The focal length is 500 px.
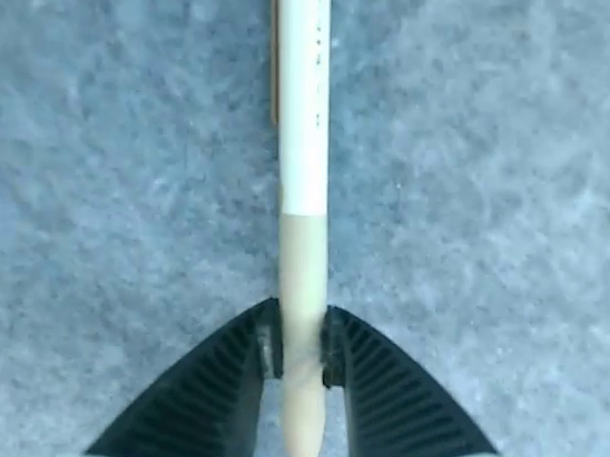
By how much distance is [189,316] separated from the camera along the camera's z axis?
0.139 meters

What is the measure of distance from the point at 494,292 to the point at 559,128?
0.149 feet

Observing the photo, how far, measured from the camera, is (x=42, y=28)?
0.118m

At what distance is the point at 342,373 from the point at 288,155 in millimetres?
49

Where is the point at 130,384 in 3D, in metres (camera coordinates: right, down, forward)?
(-0.050, 0.044, 0.147)

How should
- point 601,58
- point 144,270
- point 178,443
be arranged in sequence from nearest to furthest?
point 178,443
point 601,58
point 144,270

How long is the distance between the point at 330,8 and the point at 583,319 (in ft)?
0.347

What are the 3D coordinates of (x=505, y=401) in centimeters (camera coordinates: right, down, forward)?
(5.8, 5.0, 14.4)

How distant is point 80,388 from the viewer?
14.8 centimetres

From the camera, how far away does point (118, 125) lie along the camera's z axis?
124 millimetres

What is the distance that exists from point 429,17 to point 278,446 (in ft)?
0.411

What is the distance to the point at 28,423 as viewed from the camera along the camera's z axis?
153 millimetres

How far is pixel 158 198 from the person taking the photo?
129 millimetres

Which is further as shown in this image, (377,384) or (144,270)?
(144,270)

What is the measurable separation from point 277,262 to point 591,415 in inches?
4.05

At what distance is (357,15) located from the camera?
0.373ft

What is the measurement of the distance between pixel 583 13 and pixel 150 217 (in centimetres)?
11.5

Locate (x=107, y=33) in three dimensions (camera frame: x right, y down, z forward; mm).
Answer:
(-45, -45, 117)

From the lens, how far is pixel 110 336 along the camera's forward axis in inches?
5.61

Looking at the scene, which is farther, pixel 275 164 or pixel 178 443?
pixel 275 164

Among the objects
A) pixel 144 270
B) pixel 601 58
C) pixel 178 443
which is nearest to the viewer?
pixel 178 443

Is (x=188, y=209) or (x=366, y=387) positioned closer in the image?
(x=366, y=387)

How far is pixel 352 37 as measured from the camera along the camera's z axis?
115 millimetres
